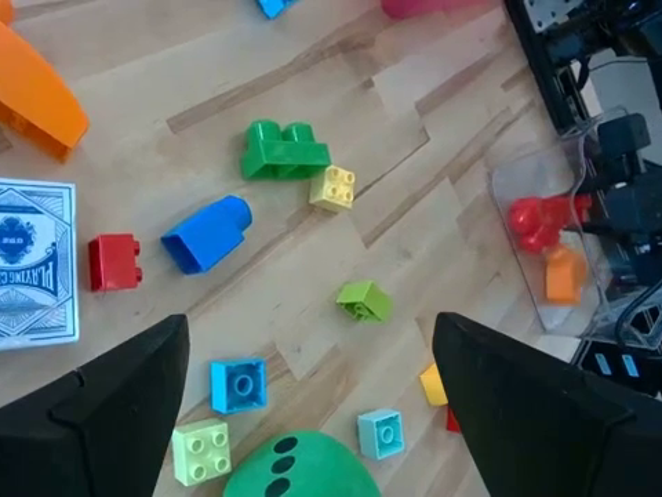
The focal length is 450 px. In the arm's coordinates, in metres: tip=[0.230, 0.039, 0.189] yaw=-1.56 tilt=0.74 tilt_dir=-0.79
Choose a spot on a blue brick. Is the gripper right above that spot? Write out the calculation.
Blue brick: at (236, 374)
Spot straight below the gripper: (114, 322)
Offset right in the image ≈ 0.078 m
Offset up in the image ≈ -0.035 m
Image right, in the arm's axes = (cos(yaw), sin(yaw)) = (cos(-1.56), sin(-1.56)) = (0.011, -1.000)
Image up, in the arm's axes = (-sin(yaw), cos(yaw)) = (1.000, 0.011)
Move = offset right × image right + offset up × image up = 0.078 × (0.011, -1.000) + (-0.035) × (1.000, 0.011) = (-0.034, -0.078) m
Goal = tip + move = (0.230, 0.039) + (-0.034, -0.078) = (0.196, -0.039) m
Length of the move = √((-0.034)² + (-0.078)²) = 0.085 m
Lined up (within 0.02 m)? 0.085 ≥ 0.02, so no
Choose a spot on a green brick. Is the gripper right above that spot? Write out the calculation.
Green brick: at (362, 298)
Spot straight below the gripper: (114, 322)
Offset right in the image ≈ 0.185 m
Offset up in the image ≈ 0.018 m
Image right, in the arm's axes = (cos(yaw), sin(yaw)) = (cos(-1.56), sin(-1.56)) = (0.011, -1.000)
Image up, in the arm's axes = (-sin(yaw), cos(yaw)) = (1.000, 0.011)
Move = offset right × image right + offset up × image up = 0.185 × (0.011, -1.000) + 0.018 × (1.000, 0.011) = (0.020, -0.185) m
Goal = tip + move = (0.230, 0.039) + (0.020, -0.185) = (0.250, -0.146) m
Length of the move = √(0.020² + (-0.185)²) = 0.186 m
Lined up (within 0.02 m)? 0.186 ≥ 0.02, so no
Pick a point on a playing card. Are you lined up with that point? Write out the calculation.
Playing card: at (6, 218)
Spot straight below the gripper: (114, 322)
Offset right in the image ≈ -0.063 m
Offset up in the image ≈ 0.056 m
Image right, in the arm's axes = (cos(yaw), sin(yaw)) = (cos(-1.56), sin(-1.56)) = (0.011, -1.000)
Image up, in the arm's axes = (-sin(yaw), cos(yaw)) = (1.000, 0.011)
Move = offset right × image right + offset up × image up = -0.063 × (0.011, -1.000) + 0.056 × (1.000, 0.011) = (0.055, 0.064) m
Goal = tip + move = (0.230, 0.039) + (0.055, 0.064) = (0.285, 0.103) m
Length of the move = √(0.055² + 0.064²) = 0.084 m
Lined up (within 0.02 m)? 0.084 ≥ 0.02, so no
